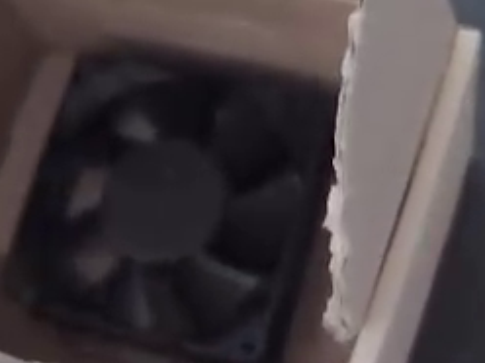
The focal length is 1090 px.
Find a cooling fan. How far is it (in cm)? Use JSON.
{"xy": [184, 168], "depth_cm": 35.7}
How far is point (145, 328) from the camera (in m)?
0.351
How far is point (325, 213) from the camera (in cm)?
37.2
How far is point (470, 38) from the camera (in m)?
0.286
